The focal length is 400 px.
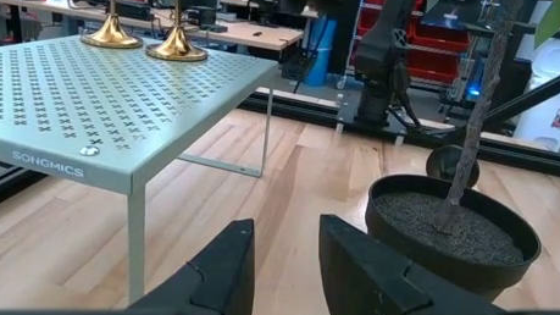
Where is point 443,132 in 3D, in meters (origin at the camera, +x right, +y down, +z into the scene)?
(0.287, -0.044, 0.718)

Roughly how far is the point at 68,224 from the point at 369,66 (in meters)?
0.521

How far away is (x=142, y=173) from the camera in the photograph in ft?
0.603

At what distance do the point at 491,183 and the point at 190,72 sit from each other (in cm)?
49.8

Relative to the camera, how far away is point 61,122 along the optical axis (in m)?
0.213

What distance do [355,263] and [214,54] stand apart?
0.410 metres

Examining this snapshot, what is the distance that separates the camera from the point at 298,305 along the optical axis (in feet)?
1.067

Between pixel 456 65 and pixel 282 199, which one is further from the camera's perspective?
pixel 456 65

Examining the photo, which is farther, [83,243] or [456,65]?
[456,65]

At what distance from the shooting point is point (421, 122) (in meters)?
0.803

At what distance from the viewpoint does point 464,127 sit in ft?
2.264

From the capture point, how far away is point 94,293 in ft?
0.971

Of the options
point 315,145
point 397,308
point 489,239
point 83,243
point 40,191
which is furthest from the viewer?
point 315,145

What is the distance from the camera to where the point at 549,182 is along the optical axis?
0.669 metres

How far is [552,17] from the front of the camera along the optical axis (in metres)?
0.257

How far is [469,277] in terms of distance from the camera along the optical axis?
263mm

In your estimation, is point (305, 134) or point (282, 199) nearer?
point (282, 199)

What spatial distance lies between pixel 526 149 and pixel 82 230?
29.08 inches

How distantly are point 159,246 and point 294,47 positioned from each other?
2132 mm

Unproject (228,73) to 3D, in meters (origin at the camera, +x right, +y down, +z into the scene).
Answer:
(-0.049, -0.079, 0.373)

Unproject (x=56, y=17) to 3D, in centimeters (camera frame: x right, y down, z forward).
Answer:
(-164.4, -102.8, 279.8)

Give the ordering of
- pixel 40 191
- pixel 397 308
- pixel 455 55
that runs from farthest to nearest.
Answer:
1. pixel 455 55
2. pixel 40 191
3. pixel 397 308

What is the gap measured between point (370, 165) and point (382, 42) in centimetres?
21.0
